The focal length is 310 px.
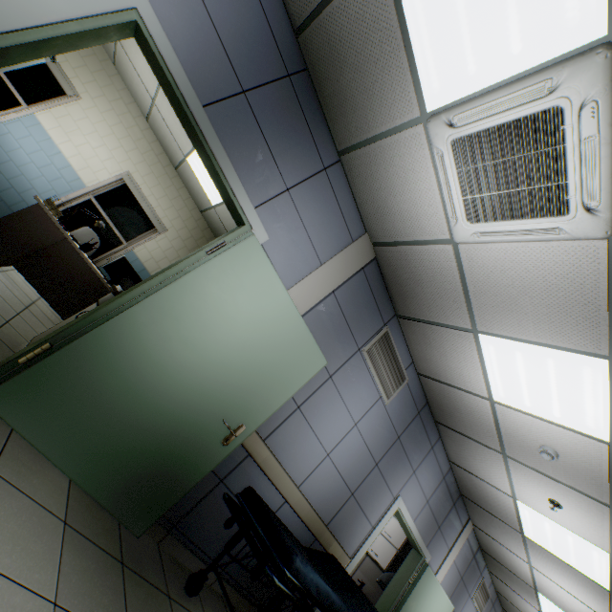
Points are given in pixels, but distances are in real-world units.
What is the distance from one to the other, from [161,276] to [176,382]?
0.81 meters

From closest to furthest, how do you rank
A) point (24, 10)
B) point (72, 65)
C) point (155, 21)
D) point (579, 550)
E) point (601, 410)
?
1. point (24, 10)
2. point (155, 21)
3. point (601, 410)
4. point (579, 550)
5. point (72, 65)

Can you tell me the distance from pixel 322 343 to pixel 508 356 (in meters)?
1.79

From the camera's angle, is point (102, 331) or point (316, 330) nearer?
point (102, 331)

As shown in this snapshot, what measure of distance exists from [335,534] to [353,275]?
3.20 metres

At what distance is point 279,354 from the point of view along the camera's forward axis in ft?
9.09

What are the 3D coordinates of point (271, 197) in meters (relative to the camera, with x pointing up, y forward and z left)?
(0.97, 2.73, 0.31)

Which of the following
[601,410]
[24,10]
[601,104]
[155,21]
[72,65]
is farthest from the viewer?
[72,65]

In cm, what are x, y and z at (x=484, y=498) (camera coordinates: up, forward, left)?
(-312, 496, -289)

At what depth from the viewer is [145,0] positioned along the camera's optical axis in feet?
6.61

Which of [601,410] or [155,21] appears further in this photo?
[601,410]

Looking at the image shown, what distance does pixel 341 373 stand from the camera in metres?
3.50

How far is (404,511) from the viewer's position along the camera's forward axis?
4.55m

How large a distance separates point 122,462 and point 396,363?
10.2 ft

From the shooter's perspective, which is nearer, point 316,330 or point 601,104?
point 601,104

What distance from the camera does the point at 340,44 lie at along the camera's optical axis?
2.38m

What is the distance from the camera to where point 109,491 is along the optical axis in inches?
84.4

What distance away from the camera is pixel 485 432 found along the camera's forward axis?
3906 mm

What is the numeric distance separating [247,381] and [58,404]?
1267mm

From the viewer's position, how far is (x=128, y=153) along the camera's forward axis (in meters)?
6.23

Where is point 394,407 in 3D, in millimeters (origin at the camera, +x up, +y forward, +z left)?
(-1374, 4129, -1194)

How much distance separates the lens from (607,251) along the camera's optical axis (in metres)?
1.90

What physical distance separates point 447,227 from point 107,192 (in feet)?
21.7
